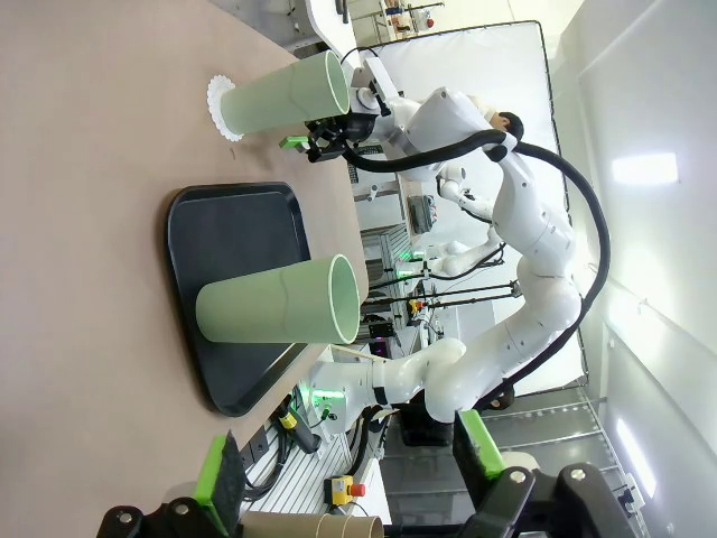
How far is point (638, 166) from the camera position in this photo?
2752 mm

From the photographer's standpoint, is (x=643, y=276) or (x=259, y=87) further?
(x=643, y=276)

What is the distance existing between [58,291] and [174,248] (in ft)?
0.476

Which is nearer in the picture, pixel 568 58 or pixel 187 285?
pixel 187 285

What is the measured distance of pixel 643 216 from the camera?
2.848 m

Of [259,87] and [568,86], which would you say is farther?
[568,86]

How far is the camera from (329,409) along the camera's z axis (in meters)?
0.955

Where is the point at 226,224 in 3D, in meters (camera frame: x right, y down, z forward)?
(-0.151, -0.064, 0.476)

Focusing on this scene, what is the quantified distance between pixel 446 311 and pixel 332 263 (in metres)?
2.455

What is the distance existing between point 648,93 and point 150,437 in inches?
146.24

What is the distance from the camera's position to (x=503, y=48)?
2.848 meters

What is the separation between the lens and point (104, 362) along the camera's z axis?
0.278 meters

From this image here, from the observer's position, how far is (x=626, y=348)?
3247 millimetres

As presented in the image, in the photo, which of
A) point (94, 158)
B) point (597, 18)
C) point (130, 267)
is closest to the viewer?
point (94, 158)

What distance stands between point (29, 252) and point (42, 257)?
12 millimetres

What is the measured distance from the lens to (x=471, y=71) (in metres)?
2.934

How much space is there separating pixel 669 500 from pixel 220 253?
12.442 feet

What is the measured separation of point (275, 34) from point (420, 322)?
91.19 inches

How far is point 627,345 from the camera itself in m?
3.212

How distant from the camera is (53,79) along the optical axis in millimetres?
231

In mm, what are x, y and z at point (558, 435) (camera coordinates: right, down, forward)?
(2085, 1587, 3526)

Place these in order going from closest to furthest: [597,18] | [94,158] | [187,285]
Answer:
1. [94,158]
2. [187,285]
3. [597,18]

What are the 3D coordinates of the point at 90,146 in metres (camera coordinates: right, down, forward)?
(-0.217, -0.109, 0.277)
